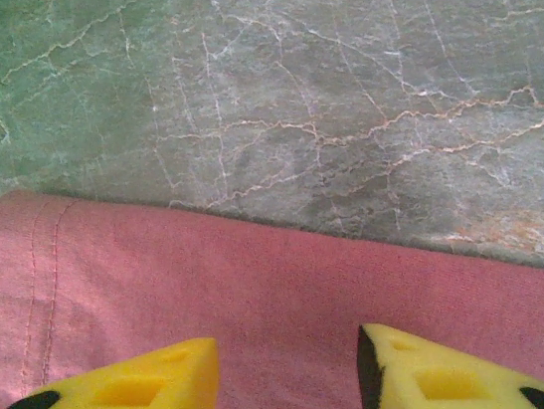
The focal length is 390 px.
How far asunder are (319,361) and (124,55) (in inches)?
4.11

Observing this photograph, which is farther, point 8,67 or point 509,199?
point 8,67

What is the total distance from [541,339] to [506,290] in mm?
16

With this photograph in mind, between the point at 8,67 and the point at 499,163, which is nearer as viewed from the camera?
the point at 499,163

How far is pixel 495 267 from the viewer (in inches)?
3.93

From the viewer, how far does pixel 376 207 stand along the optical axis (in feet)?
0.34

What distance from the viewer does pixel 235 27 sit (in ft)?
0.35

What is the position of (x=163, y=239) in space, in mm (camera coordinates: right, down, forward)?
(-31, 10, 113)

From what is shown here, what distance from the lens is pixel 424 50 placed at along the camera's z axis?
0.326 ft

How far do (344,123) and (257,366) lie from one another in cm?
7.3

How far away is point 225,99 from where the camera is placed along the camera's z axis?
0.359ft

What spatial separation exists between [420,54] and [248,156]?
53 mm

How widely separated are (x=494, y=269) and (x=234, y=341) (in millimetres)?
74

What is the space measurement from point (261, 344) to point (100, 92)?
0.09m

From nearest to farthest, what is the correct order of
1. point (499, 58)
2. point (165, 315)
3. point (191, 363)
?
1. point (191, 363)
2. point (499, 58)
3. point (165, 315)

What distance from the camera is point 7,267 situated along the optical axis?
0.11 metres

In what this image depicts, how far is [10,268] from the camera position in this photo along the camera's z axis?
0.11 metres

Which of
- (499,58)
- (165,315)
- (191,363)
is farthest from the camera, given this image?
(165,315)

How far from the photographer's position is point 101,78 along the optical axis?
115mm

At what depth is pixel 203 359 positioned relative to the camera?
0.08 metres

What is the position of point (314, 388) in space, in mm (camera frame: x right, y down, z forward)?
(12, 53, 111)

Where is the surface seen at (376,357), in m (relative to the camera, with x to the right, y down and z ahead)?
(0.020, 0.030, 0.075)

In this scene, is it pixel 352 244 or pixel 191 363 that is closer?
pixel 191 363
